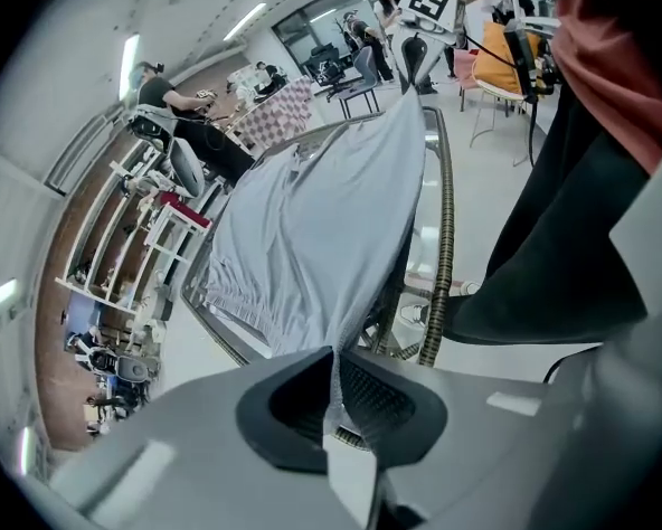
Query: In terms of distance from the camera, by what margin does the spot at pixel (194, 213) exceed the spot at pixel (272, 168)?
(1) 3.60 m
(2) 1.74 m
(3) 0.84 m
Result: 2
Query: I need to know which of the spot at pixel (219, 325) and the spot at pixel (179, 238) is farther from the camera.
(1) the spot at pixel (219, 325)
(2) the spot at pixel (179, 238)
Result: 2
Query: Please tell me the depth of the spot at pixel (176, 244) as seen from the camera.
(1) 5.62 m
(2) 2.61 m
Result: 2
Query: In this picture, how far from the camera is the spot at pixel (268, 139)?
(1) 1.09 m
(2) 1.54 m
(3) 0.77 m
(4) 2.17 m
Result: 2
